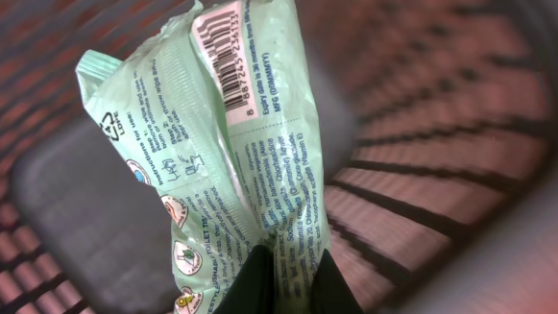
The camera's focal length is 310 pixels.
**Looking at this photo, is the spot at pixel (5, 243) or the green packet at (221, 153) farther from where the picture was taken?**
The spot at pixel (5, 243)

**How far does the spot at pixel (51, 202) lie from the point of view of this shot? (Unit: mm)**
355 mm

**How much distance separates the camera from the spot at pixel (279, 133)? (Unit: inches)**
3.4 in

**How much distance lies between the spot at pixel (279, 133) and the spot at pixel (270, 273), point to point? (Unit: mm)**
37 mm

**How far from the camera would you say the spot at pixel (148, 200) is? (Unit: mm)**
361 mm

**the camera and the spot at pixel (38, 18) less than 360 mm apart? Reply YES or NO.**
YES

